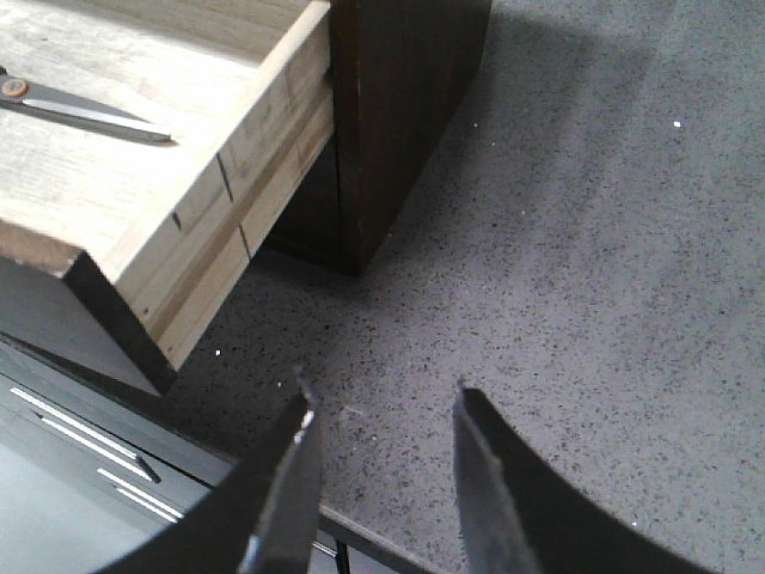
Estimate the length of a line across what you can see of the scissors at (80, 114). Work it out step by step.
Physical span ≈ 1.5 cm
Opposite edges: (76, 126), (87, 98)
Span in the image = √((87 − 76)² + (126 − 98)²) = 30 px
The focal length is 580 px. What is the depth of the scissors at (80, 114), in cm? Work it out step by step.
Depth = focal length × physical span ÷ span in the image = 580 × 1.5 ÷ 30 = 29.0 cm
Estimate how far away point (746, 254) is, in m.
0.39
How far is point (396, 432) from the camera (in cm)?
30.8
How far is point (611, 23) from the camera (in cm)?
55.7
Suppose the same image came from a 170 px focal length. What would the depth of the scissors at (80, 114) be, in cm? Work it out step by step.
Depth = focal length × physical span ÷ span in the image = 170 × 1.5 ÷ 30 = 8.5 cm
